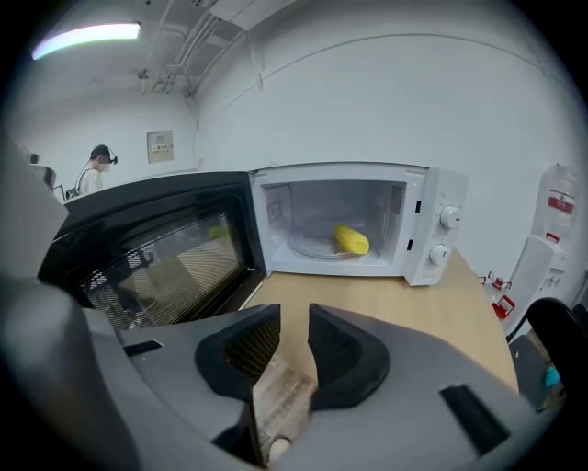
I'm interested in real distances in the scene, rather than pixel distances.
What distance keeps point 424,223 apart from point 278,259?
322mm

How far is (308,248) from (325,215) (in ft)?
0.677

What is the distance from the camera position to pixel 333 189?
469 mm

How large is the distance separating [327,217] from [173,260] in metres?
0.483

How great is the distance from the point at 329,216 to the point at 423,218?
334 millimetres

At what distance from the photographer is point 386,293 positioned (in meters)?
0.251

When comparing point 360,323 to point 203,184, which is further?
point 203,184

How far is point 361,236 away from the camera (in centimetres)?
28.7

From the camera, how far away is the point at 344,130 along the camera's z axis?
0.632 ft

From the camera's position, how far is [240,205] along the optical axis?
0.231 m

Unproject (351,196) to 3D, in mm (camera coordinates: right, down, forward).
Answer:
(201, -137, 465)

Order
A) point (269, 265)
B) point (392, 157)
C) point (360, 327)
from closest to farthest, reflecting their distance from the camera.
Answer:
point (360, 327), point (392, 157), point (269, 265)

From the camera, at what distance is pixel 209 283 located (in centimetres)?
19.7

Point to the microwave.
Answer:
(436, 242)

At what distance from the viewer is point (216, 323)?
0.210ft

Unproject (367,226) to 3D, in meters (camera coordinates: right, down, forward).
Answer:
(0.251, -0.028, 0.452)

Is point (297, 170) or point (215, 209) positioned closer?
point (215, 209)

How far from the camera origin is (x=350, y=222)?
0.502 m
